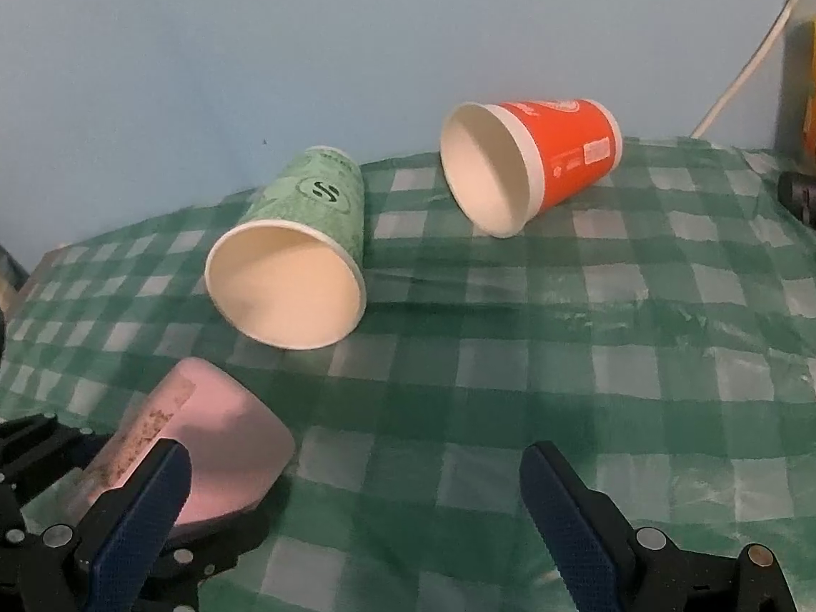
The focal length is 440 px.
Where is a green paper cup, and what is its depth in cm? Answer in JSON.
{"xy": [284, 275], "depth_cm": 26.8}
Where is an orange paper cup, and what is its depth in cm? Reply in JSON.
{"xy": [526, 149], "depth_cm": 20.4}
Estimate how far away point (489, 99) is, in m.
0.297
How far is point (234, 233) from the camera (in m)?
0.204
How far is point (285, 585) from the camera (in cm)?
16.7
